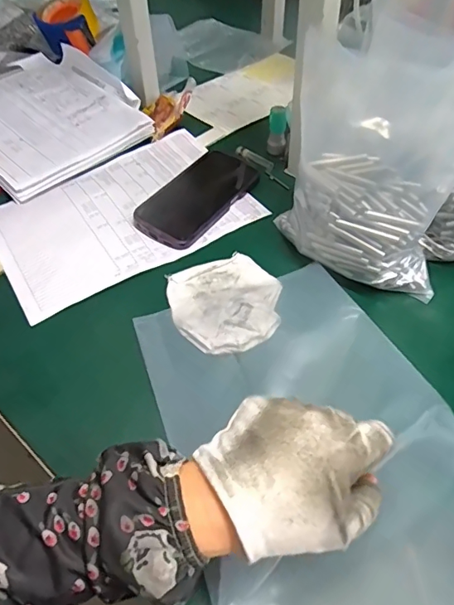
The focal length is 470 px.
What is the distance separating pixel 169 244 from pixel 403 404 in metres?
0.306

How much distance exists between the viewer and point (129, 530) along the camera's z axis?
0.763ft

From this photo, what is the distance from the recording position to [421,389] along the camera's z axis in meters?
0.315

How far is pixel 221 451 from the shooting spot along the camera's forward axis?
26.1cm

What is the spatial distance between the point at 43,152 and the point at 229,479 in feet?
1.715

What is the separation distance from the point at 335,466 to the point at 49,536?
6.03 inches

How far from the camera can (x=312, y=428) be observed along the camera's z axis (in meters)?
0.250

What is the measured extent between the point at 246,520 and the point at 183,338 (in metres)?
0.221

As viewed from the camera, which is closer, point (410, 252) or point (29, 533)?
point (29, 533)

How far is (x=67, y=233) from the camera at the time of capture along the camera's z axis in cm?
53.2

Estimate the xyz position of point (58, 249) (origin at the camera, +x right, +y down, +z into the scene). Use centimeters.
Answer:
(-18.8, -6.0, 51.9)

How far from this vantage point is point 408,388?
1.053 feet

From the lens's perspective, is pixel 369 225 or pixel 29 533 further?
pixel 369 225

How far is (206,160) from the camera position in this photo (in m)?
0.610

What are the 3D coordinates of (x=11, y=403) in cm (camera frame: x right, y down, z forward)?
(-18.9, 8.8, 40.7)

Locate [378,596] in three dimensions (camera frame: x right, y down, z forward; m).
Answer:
(0.087, 0.169, 0.267)

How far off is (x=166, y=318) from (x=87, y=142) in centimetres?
33.3

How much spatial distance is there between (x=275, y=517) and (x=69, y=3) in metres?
0.955

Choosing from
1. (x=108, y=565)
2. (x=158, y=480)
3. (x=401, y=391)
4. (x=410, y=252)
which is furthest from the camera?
(x=410, y=252)

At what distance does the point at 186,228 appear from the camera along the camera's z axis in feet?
1.743

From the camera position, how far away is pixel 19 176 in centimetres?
57.9

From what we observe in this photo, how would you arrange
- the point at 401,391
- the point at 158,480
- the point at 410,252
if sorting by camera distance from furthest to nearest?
the point at 410,252, the point at 401,391, the point at 158,480

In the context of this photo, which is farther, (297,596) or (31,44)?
(31,44)
